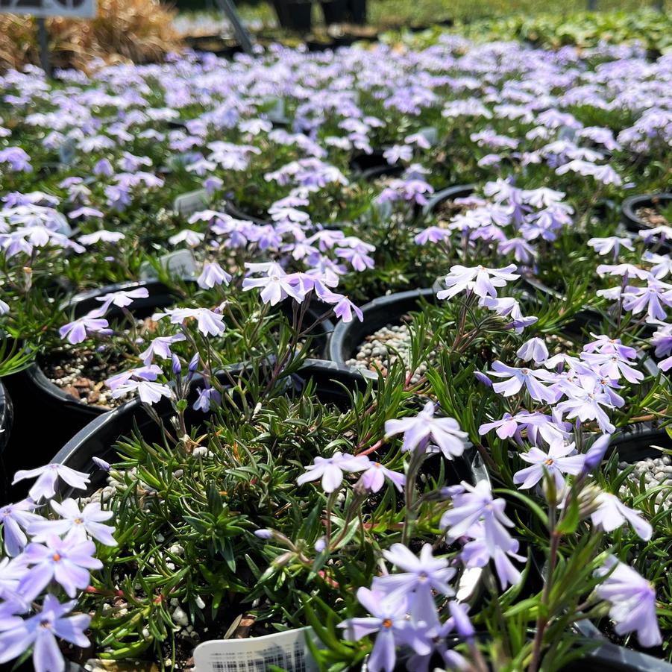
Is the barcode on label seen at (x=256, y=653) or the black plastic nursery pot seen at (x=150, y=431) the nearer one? I'd say the barcode on label.
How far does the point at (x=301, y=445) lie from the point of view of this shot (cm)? That's 35.2cm.
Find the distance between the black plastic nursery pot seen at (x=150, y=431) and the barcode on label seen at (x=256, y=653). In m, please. ~0.118m
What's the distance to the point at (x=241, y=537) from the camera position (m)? About 0.327m from the camera.
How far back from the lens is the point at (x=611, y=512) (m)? The depth is 0.272m.
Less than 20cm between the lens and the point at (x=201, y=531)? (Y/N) N.
